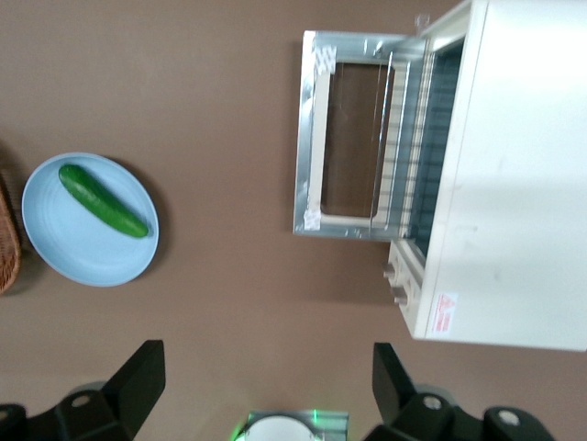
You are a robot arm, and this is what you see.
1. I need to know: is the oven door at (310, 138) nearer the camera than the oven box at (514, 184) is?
No.
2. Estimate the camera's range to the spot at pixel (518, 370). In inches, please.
26.2 inches.
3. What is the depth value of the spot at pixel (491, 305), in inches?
15.5 inches.
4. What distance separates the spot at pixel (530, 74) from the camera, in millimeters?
321 millimeters.
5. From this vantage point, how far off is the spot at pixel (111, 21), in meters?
0.506 meters.
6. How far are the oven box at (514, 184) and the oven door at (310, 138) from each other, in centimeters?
27.3 centimeters.
